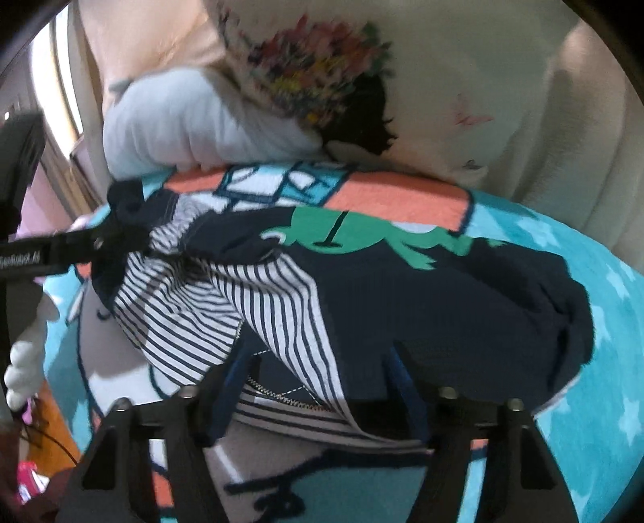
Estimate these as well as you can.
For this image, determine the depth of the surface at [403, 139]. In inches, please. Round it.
Roughly 8 in from the viewpoint.
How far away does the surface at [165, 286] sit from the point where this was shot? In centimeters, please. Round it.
Roughly 15 cm from the viewpoint.
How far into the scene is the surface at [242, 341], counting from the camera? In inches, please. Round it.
I'd say 6 in.
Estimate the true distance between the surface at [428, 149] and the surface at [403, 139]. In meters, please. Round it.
It's about 0.03 m.
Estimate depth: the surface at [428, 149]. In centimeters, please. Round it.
Estimated at 20 cm.
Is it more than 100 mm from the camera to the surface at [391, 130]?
yes
